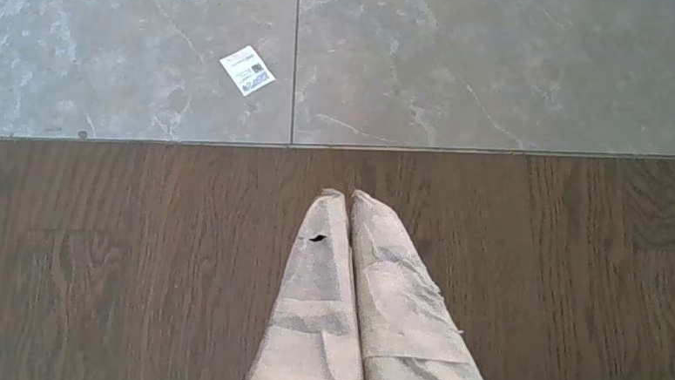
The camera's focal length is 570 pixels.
Input: what depth is the point at (x=75, y=24) at
Output: 859 mm
Input: Need to know the nearer one: the point at (x=412, y=23) or the point at (x=37, y=209).
Output: The point at (x=37, y=209)
Input: Find the distance between the point at (x=192, y=144) and the camera.
Output: 784 mm
Input: Distance of the point at (x=155, y=111) from the lens?
Output: 802 mm
Input: Less than 2000 mm between the lens and the point at (x=172, y=53)?
Output: Yep
Input: How far off is the point at (x=87, y=363) from whoever took this picture?
Output: 645 mm
